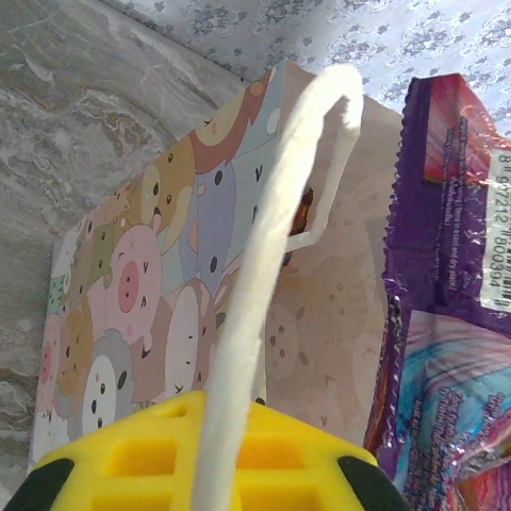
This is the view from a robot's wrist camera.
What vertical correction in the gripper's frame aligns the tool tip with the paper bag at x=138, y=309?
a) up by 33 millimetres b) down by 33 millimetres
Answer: b
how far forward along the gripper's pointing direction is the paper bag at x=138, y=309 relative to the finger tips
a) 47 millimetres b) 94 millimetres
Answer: b
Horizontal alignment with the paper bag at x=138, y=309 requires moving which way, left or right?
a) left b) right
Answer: a
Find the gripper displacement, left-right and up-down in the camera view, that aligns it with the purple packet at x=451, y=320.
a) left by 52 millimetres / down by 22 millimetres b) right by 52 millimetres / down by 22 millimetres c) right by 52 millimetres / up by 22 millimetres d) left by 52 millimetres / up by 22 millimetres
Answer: c
